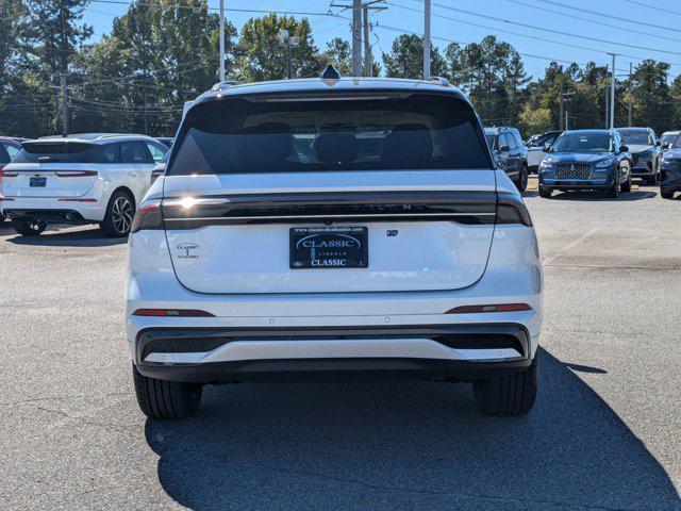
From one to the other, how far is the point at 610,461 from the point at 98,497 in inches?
92.5

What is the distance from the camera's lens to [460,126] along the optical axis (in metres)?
4.46

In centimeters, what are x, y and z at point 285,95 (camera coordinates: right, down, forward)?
(-28, -83, 452)

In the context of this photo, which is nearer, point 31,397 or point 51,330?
point 31,397

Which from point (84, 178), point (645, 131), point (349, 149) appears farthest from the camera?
point (645, 131)

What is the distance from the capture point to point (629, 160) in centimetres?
2300

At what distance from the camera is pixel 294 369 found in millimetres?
3967

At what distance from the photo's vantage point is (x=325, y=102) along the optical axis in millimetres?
4496

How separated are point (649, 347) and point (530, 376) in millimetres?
2326

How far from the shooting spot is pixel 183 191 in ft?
13.3

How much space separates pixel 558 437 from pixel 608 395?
879mm

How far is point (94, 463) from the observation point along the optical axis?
416 cm

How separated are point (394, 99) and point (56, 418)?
2537 millimetres

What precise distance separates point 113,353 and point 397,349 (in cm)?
306

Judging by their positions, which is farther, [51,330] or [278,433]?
[51,330]

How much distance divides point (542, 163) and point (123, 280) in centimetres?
1461

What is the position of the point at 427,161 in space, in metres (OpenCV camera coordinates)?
(0.42, -0.46, 4.27)

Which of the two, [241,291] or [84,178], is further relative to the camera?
[84,178]

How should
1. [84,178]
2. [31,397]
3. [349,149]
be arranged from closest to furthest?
[349,149] < [31,397] < [84,178]

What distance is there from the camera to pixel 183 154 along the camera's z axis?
14.3 ft

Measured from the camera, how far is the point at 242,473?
13.2 ft

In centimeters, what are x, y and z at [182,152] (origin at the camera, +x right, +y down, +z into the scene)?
(-79, -51, 439)

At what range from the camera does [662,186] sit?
2067cm
